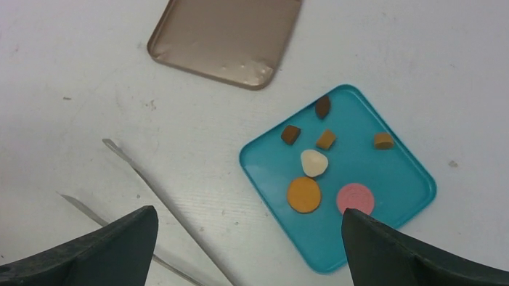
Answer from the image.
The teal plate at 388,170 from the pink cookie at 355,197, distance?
Somewhere around 2.3 inches.

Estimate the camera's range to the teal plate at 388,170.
It's roughly 15.4 inches from the lens.

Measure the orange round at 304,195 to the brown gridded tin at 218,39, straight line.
Around 10.1 inches, point to point.

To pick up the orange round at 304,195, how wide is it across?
I'd say 1.6 inches.

